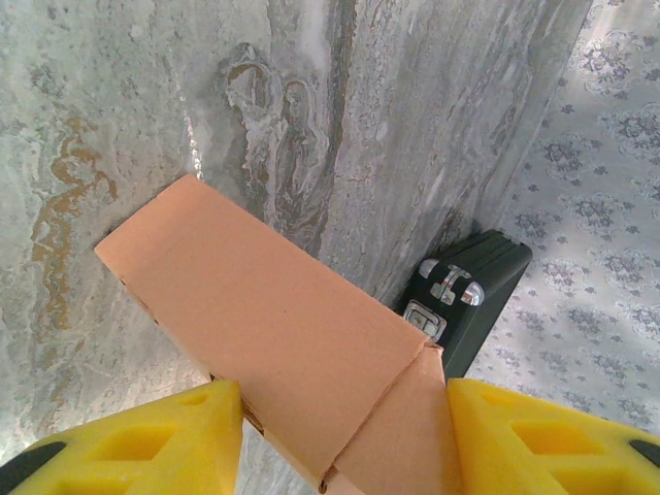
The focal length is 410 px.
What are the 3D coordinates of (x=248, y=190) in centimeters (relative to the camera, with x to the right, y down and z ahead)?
(-3.6, -2.4, 16.9)

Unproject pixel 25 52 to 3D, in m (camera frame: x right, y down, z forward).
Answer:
(-0.071, -0.045, 0.092)

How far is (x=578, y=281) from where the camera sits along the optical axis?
0.591 m

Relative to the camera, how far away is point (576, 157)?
50.8 centimetres

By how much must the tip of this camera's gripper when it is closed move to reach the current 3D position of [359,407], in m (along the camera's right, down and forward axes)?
(0.004, -0.001, -0.006)

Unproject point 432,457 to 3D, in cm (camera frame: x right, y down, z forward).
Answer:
(2.0, 4.2, 8.1)

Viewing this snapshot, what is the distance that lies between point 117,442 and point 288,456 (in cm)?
3.5

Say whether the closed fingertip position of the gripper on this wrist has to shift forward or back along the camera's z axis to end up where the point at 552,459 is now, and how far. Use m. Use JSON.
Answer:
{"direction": "back", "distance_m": 0.035}

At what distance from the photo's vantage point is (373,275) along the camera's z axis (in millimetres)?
317

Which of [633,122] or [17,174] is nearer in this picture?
[17,174]

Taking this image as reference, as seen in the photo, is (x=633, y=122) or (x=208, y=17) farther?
(x=633, y=122)

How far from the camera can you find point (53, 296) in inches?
4.97

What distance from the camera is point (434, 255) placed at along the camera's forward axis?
403 mm

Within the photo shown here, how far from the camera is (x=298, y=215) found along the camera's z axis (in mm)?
203

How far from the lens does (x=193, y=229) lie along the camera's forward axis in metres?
0.124

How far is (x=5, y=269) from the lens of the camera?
11.2cm

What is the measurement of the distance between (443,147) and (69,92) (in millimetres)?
250

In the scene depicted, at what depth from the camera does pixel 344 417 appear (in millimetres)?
86

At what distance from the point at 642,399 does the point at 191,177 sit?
756 millimetres

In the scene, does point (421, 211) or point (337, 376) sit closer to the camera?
point (337, 376)

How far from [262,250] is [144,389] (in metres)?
0.111

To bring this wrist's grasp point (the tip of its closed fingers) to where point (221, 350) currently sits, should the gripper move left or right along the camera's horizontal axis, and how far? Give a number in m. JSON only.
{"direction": "left", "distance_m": 0.029}

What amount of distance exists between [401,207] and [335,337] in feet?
0.686

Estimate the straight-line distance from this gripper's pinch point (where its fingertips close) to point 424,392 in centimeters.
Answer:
1.9

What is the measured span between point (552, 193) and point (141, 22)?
0.567 m

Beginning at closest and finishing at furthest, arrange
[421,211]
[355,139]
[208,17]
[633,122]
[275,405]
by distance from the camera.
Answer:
[275,405]
[208,17]
[355,139]
[421,211]
[633,122]

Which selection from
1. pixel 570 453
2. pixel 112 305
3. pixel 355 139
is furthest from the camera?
pixel 355 139
